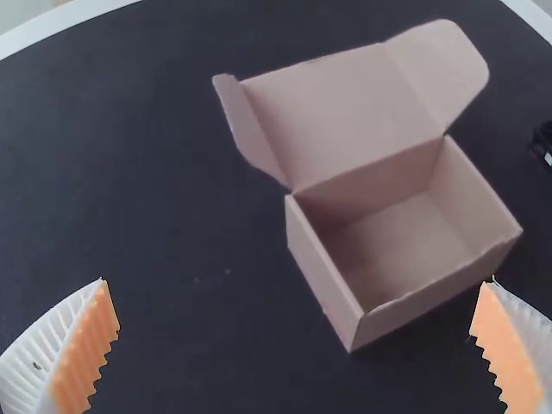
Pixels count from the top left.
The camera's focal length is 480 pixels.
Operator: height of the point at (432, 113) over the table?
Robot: It's 10.2 cm up.
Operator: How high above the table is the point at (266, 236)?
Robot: It's 0.0 cm up.
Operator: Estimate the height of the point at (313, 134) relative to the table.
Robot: Its height is 10.3 cm.
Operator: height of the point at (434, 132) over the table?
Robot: It's 9.5 cm up.
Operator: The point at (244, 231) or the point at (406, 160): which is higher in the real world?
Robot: The point at (406, 160) is higher.
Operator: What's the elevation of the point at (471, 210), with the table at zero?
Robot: Its height is 4.9 cm.
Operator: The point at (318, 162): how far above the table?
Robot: It's 9.6 cm up.
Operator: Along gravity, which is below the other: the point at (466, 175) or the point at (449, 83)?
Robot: The point at (466, 175) is lower.
